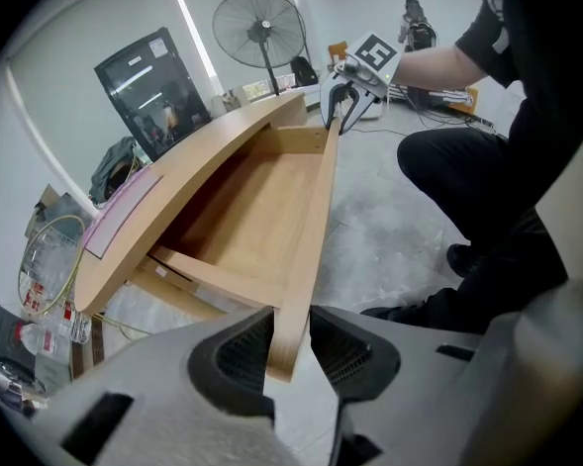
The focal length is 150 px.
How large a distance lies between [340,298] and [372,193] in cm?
53.1

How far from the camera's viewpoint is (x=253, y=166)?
29.2 centimetres

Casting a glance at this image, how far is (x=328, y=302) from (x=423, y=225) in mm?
522

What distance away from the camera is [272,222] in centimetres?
19.7

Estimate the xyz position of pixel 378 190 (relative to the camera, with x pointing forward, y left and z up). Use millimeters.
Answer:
(685, -444, 217)

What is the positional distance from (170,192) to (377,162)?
104.5 centimetres

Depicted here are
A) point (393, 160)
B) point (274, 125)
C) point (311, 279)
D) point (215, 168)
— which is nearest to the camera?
point (311, 279)

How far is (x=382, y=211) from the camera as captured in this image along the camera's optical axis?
609 millimetres

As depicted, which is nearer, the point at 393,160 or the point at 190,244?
the point at 190,244

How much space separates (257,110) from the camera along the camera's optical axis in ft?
1.155

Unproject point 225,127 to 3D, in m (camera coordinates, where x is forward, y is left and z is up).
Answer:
(0.299, 0.160, 0.258)

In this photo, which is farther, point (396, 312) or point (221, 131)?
point (396, 312)

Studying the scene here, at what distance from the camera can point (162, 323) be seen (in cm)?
51.8

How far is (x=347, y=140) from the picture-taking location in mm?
1066

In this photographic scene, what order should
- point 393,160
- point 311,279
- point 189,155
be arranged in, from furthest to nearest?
point 393,160
point 189,155
point 311,279

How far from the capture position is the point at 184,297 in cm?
19.5

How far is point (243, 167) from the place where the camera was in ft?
1.055

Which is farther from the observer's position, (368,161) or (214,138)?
(368,161)

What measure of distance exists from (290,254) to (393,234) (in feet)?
1.801

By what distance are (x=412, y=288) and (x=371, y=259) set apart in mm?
174

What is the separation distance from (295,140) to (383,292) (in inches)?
20.32

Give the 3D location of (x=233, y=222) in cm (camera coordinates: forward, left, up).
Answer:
(20.7, 8.4, 1.6)

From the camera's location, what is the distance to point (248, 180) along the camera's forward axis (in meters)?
0.261
